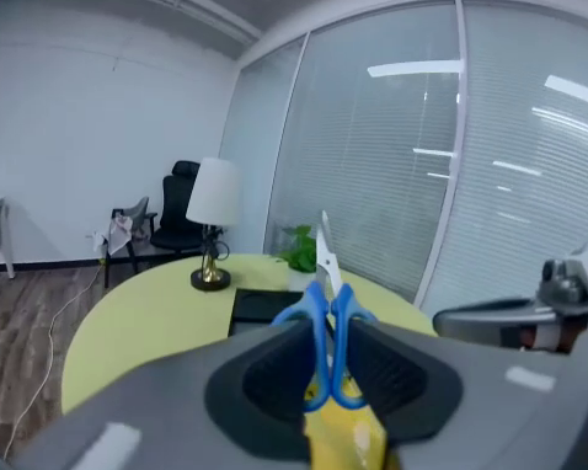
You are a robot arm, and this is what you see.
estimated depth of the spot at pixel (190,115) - 1780 millimetres
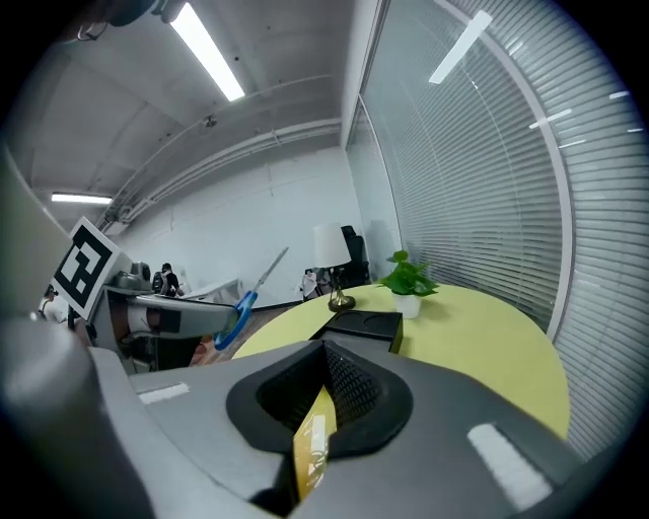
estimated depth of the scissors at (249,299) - 172 millimetres
